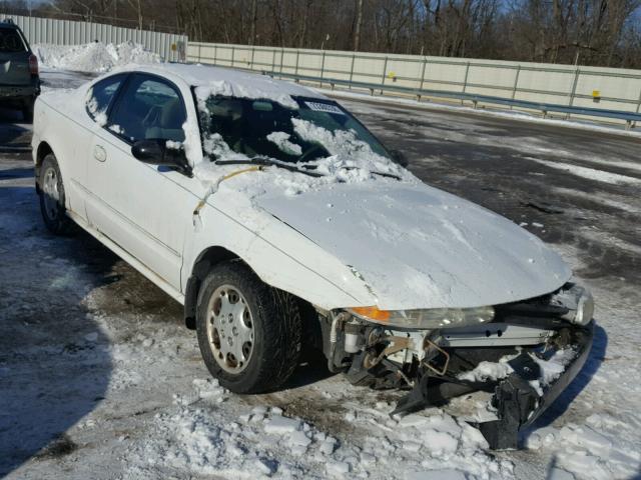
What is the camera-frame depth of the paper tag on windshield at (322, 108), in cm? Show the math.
Edge pixels: (306, 105), (342, 111)
Real size parallel to the image plane ≈ 27.3 cm
Apparent size = √((342 - 306)² + (111 - 105)²) = 36 px
Focal length ≈ 640 px
Depth = focal length × real size / apparent size = 640 × 27.3 / 36 = 485.3 cm
